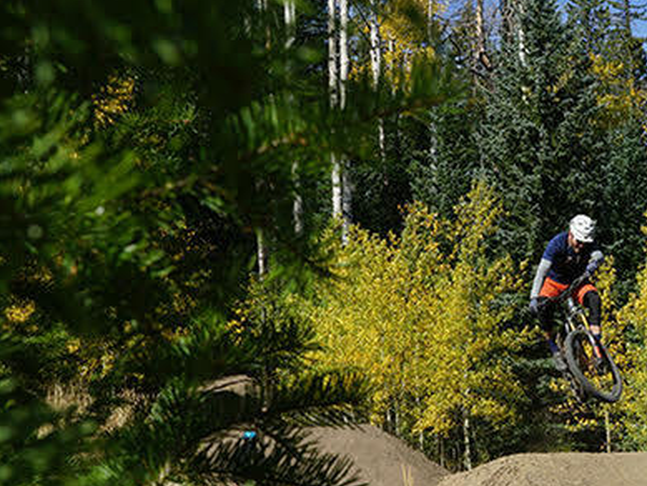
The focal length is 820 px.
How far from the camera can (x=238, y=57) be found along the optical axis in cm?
73

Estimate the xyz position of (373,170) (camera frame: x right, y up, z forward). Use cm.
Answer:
(8, 11, 129)

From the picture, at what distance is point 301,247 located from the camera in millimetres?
1177

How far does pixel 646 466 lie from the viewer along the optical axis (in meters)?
10.9

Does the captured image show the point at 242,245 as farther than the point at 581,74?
No

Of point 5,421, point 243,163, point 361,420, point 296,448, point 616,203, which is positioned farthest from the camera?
point 616,203

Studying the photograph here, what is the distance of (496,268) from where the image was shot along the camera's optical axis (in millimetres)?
22288

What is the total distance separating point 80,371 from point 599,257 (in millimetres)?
7688

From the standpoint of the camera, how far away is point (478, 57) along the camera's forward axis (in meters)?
30.1

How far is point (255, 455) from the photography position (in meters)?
1.21

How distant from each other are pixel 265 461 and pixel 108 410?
0.44 meters

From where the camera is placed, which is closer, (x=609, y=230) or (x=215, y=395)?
(x=215, y=395)

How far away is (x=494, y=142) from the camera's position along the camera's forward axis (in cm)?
2704

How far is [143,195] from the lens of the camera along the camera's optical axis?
102 centimetres

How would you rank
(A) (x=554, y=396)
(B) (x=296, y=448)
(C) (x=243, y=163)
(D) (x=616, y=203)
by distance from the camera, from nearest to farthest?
(C) (x=243, y=163), (B) (x=296, y=448), (A) (x=554, y=396), (D) (x=616, y=203)

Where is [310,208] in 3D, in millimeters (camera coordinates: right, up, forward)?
(-20, 58, 1415)

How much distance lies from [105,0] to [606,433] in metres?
25.9

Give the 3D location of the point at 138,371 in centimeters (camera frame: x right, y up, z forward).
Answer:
(-29, -21, 136)

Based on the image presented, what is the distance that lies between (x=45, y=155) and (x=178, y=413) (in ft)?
1.65

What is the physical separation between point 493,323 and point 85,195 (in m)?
21.0

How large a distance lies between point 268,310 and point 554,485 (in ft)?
32.1

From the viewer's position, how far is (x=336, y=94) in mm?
1066

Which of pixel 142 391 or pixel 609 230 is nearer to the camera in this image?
pixel 142 391
